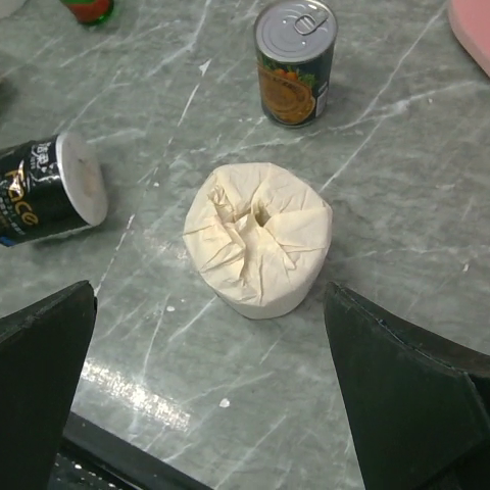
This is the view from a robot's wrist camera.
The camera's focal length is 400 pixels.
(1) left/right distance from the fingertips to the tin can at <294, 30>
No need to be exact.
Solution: Right 68 millimetres
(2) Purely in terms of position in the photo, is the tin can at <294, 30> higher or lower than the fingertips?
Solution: Higher
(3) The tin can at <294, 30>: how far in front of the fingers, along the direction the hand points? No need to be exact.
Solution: 295 millimetres
